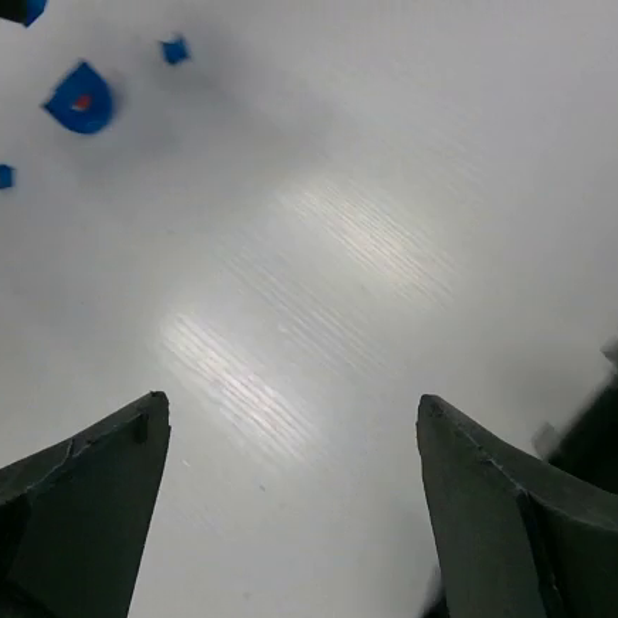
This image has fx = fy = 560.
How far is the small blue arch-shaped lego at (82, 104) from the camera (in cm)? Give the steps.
Actual size: about 4.6 cm
Opposite edges: (63, 124), (106, 81)
Size in pixels = sqrt((106 - 63)^2 + (124 - 81)^2) = 61 px
Distance = focal length * actual size / size in pixels = 560 * 4.6 / 61 = 42.2 cm
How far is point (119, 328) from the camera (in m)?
0.396
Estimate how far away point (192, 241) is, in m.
0.384
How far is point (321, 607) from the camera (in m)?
0.335
